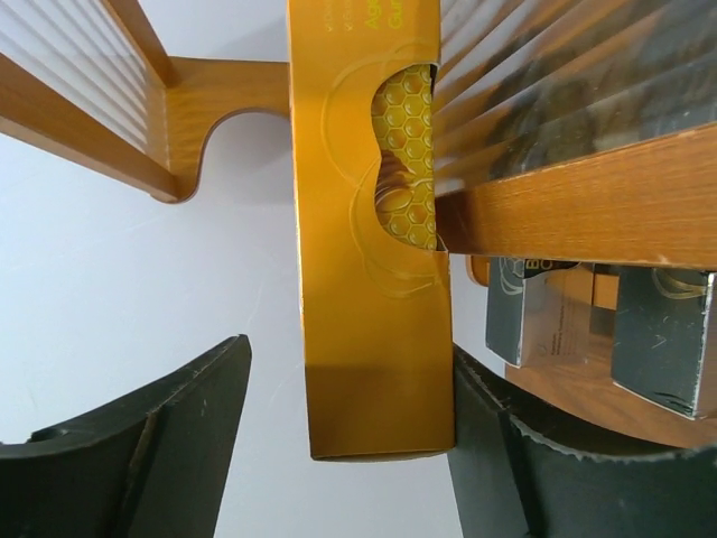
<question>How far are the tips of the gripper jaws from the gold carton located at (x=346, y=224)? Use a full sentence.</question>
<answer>Distance from the claw tips to the gold carton located at (x=346, y=224) is estimated at 5.6 centimetres.</answer>
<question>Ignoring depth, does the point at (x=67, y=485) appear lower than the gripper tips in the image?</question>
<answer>Yes.</answer>
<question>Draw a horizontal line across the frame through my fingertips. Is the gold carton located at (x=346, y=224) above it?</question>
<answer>Yes.</answer>
